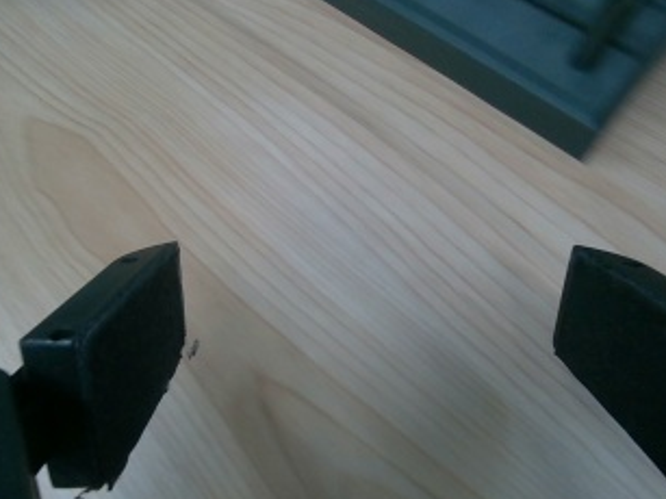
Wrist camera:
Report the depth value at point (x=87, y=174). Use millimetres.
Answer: I'd say 154 millimetres.
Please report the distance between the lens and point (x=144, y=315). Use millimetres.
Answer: Depth: 75 millimetres.
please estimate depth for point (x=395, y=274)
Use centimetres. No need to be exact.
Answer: Close to 14 centimetres.
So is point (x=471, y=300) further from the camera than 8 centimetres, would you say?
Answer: yes
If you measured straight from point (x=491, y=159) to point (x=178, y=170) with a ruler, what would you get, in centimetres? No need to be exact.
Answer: Around 10 centimetres.
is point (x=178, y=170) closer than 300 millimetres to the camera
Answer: yes
